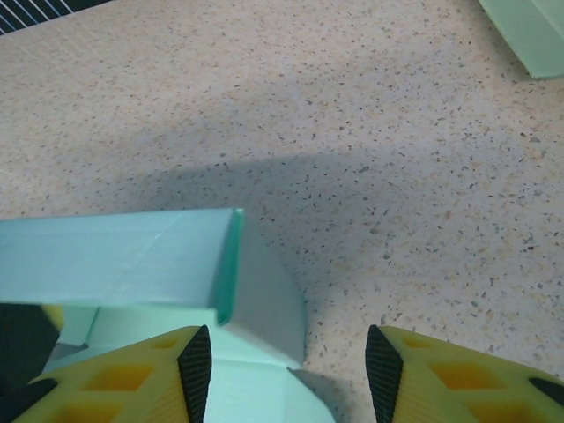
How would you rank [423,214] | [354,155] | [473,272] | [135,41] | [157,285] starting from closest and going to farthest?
1. [157,285]
2. [473,272]
3. [423,214]
4. [354,155]
5. [135,41]

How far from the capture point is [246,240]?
126 millimetres

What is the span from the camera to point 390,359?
74 mm

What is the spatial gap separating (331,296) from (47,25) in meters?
0.494

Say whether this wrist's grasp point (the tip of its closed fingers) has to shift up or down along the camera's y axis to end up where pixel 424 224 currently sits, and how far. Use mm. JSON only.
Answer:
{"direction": "up", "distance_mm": 29}

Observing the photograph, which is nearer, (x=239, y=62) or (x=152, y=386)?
(x=152, y=386)

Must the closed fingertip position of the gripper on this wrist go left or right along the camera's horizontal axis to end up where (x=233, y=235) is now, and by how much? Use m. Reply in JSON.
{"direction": "left", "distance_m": 0.019}

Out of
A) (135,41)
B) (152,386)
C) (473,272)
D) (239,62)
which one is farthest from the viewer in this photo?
(135,41)

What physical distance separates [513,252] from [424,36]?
0.571 ft

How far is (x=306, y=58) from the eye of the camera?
284mm

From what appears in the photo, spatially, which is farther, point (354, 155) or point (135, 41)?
point (135, 41)

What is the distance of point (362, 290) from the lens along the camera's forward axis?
19.9cm

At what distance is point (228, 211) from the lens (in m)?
0.127

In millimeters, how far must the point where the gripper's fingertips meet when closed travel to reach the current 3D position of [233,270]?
33

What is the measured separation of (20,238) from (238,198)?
0.131 meters

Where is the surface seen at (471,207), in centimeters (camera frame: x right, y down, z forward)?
(11.0, -0.4, 20.0)

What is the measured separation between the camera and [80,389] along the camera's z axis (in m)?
0.060

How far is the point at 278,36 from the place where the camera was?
0.305 metres

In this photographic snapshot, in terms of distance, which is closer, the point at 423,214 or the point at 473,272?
the point at 473,272

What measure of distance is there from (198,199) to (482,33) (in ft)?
0.783

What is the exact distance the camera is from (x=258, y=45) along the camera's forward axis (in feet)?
1.008

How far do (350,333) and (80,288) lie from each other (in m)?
0.135

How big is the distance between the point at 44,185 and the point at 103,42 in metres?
0.180

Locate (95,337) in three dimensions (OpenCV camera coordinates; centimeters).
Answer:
(-12.8, 8.3, 23.3)

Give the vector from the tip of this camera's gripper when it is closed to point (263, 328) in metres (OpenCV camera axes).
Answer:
(-0.009, 0.011, 0.045)

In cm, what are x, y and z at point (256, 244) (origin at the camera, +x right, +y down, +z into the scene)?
(-1.0, 1.2, 13.7)

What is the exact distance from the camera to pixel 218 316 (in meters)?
0.108
